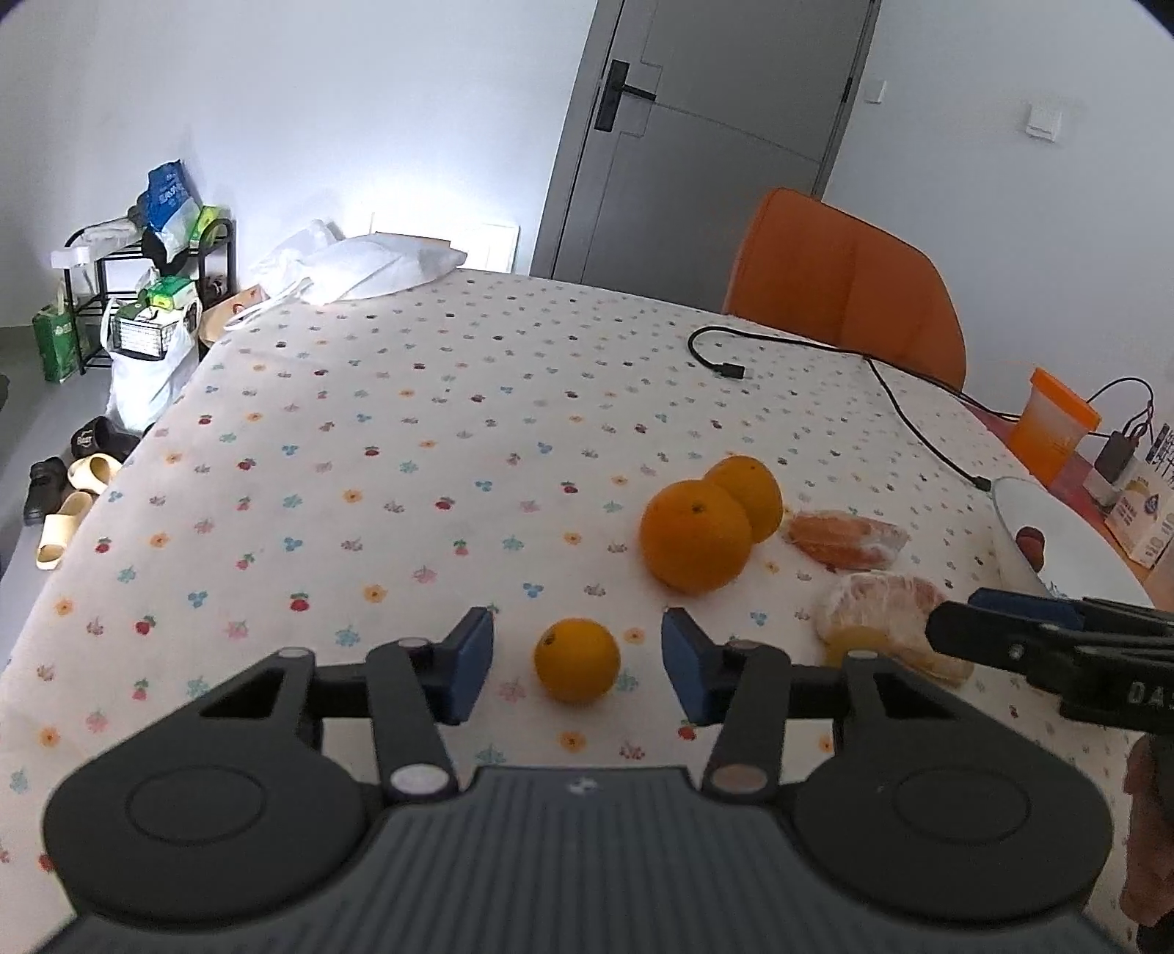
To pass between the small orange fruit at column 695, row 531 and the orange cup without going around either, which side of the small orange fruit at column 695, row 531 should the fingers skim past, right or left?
right
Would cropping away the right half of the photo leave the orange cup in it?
no
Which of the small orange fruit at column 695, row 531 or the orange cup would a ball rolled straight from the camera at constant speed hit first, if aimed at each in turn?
the small orange fruit
